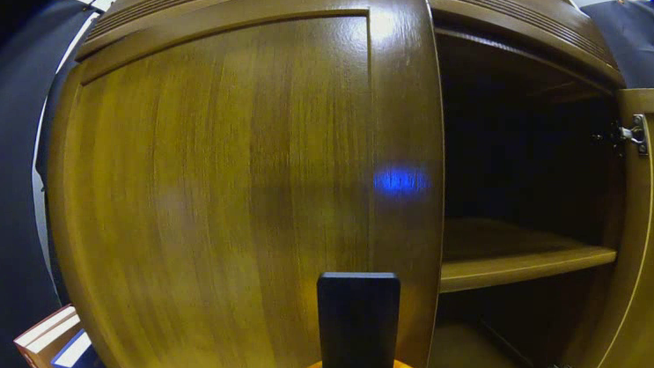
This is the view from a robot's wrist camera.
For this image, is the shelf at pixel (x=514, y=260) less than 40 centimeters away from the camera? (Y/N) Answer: Y
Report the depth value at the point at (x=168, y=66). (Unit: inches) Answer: 6.1 inches
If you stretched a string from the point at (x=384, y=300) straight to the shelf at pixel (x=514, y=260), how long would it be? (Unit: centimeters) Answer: 16.8 centimeters
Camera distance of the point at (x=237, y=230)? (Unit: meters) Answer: 0.153 meters
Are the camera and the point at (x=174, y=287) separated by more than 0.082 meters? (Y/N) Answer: Y
